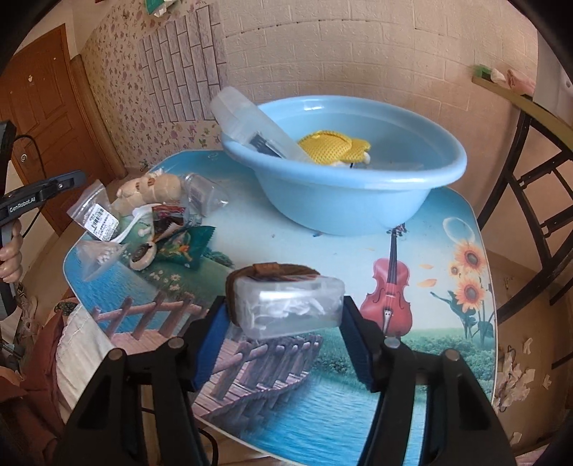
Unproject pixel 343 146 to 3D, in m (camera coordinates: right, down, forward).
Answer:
(0.067, -0.108, 0.226)

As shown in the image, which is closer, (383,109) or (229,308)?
(229,308)

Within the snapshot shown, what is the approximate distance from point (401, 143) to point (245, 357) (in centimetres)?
30.7

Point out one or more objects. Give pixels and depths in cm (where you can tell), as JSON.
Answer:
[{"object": "table", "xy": [448, 287], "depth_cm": 16.0}, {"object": "clear case", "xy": [251, 125]}, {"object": "clear plastic box", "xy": [290, 308]}, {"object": "blue basin", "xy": [344, 186]}]

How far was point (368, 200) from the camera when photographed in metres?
0.15

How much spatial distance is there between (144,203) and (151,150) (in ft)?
4.68

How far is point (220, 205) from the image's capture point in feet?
0.81

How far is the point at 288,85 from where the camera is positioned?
65.2 centimetres

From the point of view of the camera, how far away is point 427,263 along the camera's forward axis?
18.1cm

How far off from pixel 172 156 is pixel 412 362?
0.53 m

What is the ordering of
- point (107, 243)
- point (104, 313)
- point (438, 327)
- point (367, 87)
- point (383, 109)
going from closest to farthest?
point (438, 327), point (104, 313), point (107, 243), point (383, 109), point (367, 87)

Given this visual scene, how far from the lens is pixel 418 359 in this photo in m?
0.07

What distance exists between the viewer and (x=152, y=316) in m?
0.17

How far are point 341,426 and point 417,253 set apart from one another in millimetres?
170

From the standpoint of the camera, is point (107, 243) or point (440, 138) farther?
point (107, 243)

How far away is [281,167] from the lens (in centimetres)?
12.9

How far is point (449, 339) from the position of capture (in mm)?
129

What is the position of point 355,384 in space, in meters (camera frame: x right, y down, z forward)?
(0.048, 0.097, 0.122)
